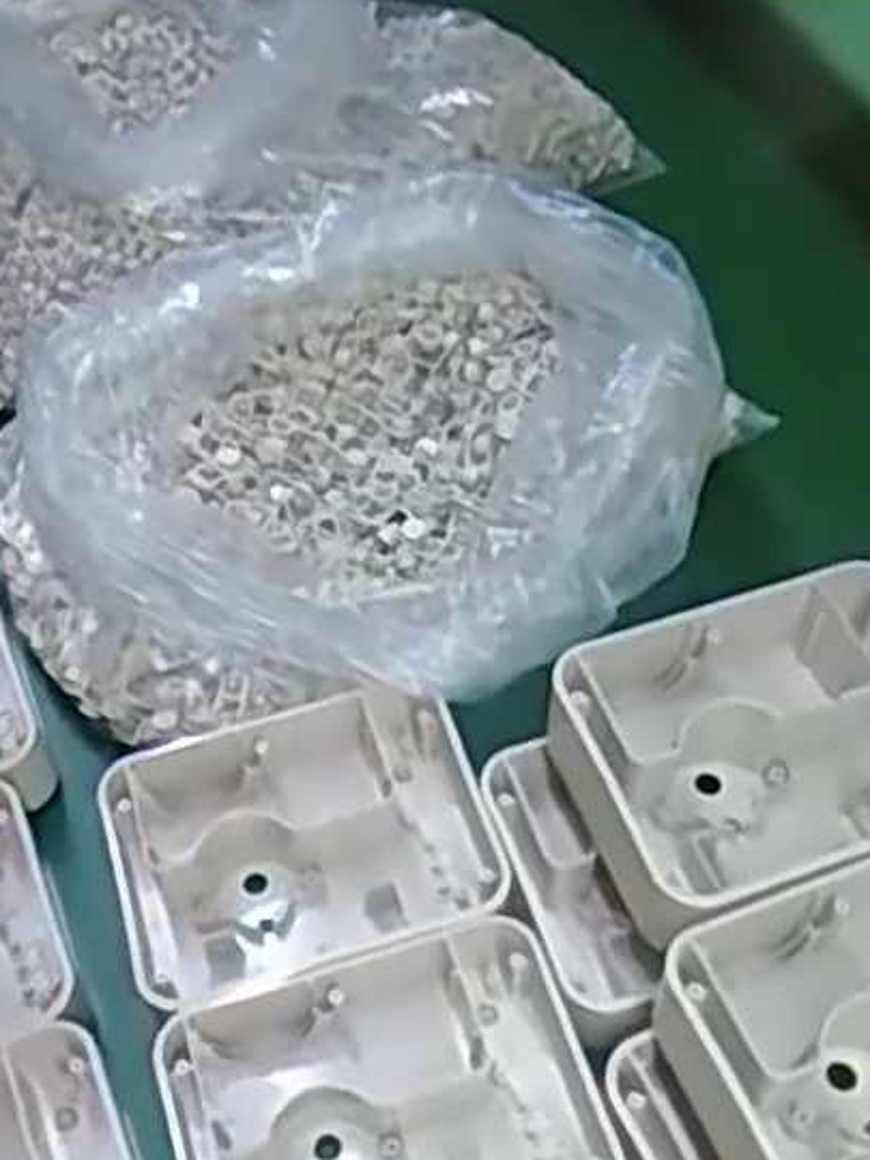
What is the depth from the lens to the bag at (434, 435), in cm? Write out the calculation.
Opposite edges: (9, 430), (768, 426)
Actual size parallel to the image plane ≈ 30.8 cm
Apparent size = sqrt((768 - 9)^2 + (430 - 426)^2) = 759 px
Focal length ≈ 1480 px
Distance = focal length * actual size / apparent size = 1480 * 30.8 / 759 = 60.1 cm
